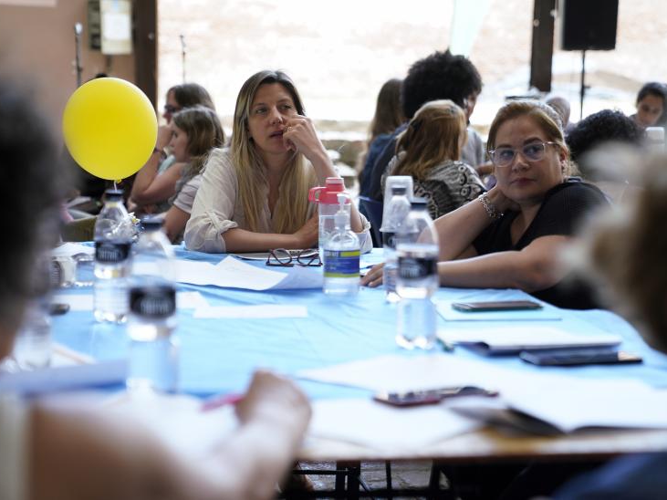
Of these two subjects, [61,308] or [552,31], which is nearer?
[61,308]

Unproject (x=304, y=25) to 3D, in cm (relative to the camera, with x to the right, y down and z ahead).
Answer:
(-26, -197, 758)

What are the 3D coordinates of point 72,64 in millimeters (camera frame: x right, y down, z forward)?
(-2194, -1562, 7296)

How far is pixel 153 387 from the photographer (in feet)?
4.86

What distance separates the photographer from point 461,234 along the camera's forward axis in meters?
2.89

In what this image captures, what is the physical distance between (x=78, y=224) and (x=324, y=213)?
55.9 inches

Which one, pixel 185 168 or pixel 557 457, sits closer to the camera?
pixel 557 457

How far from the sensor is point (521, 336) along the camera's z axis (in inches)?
72.7

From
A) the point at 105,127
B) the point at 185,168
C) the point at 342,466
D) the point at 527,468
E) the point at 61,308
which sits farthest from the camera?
the point at 185,168

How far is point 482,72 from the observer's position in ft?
25.2

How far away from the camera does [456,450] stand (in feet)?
4.19

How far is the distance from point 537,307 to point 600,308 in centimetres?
33

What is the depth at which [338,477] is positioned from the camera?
2680 mm

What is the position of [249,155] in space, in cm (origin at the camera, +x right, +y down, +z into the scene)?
(-33, -37, 338)

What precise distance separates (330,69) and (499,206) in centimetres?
506

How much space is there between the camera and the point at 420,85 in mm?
5063

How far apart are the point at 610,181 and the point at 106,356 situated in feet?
7.99

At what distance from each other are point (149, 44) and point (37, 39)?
914 mm

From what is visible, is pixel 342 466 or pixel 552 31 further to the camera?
pixel 552 31

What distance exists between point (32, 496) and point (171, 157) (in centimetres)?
452

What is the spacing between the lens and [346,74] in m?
7.70

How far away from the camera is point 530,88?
774cm

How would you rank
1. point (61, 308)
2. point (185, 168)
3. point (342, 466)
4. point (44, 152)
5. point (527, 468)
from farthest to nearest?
point (185, 168)
point (342, 466)
point (61, 308)
point (527, 468)
point (44, 152)
